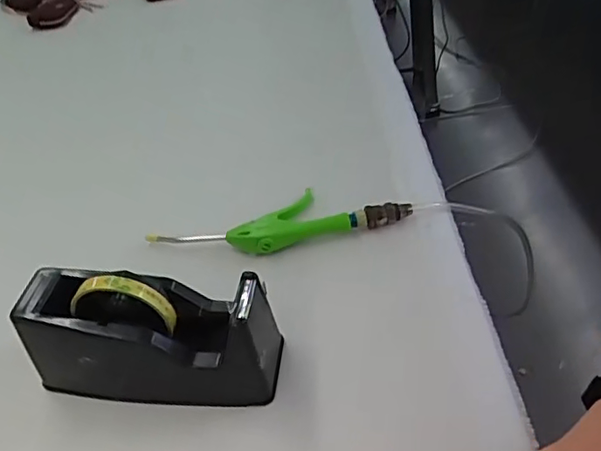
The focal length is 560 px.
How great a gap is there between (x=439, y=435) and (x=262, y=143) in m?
0.85

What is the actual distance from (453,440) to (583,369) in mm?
921

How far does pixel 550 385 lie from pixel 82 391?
113.7 cm

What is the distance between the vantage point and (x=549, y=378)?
129.8cm

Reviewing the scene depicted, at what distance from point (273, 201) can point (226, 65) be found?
0.38m

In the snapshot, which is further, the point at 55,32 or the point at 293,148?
the point at 293,148

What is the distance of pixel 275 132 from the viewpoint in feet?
4.15

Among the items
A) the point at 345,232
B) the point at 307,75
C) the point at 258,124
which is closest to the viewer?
the point at 345,232

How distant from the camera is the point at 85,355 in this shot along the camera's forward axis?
0.43 m

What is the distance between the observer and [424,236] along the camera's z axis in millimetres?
575

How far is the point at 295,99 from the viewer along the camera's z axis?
3.708 ft

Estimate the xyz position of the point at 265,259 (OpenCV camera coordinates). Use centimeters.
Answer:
(-3.5, 3.4, 56.4)

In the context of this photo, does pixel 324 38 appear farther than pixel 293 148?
No

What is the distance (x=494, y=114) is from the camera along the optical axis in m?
2.29

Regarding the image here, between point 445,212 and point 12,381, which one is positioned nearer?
point 12,381

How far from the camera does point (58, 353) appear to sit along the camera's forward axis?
17.20 inches

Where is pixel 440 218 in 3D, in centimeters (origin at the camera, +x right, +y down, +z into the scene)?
(14.5, -0.8, 58.5)

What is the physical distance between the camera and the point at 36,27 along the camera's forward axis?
1086 mm

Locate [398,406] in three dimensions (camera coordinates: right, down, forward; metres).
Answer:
(0.092, 0.171, 0.531)

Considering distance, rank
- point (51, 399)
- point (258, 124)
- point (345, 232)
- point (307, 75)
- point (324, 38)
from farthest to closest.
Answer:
point (258, 124) → point (307, 75) → point (324, 38) → point (345, 232) → point (51, 399)

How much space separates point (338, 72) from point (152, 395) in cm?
66.6

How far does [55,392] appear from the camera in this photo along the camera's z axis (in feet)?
1.56

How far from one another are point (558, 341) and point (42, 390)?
3.903 ft
